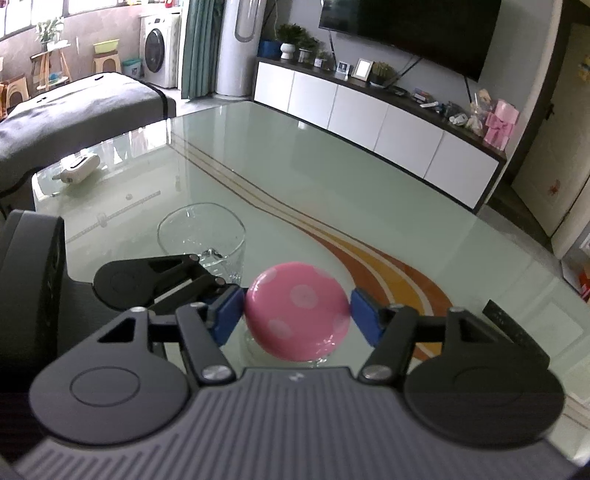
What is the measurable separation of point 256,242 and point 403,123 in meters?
1.813

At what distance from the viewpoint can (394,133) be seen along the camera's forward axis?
1849 millimetres

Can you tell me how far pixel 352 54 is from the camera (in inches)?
86.19

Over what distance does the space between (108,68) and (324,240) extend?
4001mm

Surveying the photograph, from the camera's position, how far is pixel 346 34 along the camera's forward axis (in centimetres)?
202.6

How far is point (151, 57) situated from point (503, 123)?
3.971 metres

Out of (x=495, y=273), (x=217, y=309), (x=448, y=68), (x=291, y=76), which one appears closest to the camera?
(x=217, y=309)

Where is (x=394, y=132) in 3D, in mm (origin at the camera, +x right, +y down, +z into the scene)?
(732, -762, 1849)

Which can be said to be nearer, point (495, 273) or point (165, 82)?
point (495, 273)

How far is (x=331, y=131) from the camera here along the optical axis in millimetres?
2209

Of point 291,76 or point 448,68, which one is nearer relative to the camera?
point 448,68

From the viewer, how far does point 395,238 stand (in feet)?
1.496

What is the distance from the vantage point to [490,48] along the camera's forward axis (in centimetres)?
144.3

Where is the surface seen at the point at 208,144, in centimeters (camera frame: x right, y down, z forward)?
(-20.2, -20.9, 58.3)

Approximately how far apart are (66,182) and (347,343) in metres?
0.558

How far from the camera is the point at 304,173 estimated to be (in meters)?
0.553

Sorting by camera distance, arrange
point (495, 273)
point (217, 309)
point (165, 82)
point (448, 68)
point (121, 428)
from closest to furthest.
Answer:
point (121, 428)
point (217, 309)
point (495, 273)
point (448, 68)
point (165, 82)

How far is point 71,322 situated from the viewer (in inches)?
3.86

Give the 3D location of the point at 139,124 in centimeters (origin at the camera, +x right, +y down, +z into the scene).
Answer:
(-67.3, -47.2, 96.6)

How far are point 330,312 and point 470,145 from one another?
1.929m

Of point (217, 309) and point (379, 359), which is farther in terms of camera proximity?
point (217, 309)

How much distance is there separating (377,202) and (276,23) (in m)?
3.059

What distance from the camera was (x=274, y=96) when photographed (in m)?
2.439
